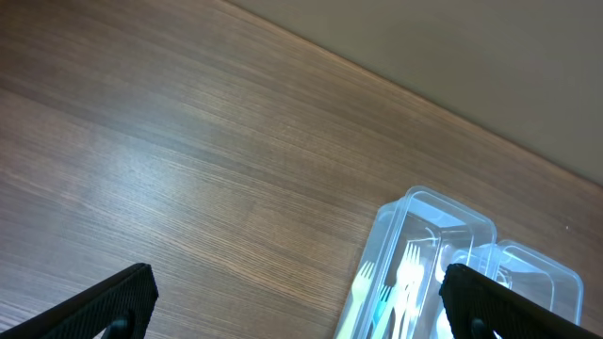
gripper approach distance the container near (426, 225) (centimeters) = 31.7
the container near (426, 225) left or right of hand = right
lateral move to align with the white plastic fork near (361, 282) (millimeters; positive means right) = 84
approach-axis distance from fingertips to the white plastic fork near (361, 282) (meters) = 0.247
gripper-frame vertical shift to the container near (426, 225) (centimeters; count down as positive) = 21.3
